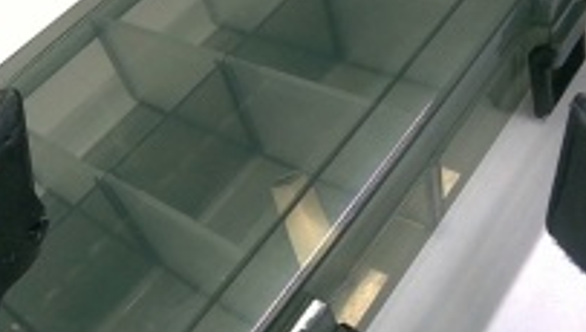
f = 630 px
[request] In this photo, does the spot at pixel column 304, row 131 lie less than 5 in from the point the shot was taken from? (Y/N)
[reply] N.
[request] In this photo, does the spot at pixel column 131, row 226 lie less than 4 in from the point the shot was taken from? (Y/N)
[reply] N.
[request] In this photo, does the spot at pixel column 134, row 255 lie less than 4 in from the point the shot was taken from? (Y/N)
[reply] N.
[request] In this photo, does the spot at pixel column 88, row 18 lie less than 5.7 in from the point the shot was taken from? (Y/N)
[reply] N.
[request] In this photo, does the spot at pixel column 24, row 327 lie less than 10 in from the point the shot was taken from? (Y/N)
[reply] Y.
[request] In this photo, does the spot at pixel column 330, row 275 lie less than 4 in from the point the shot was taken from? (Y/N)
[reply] N.
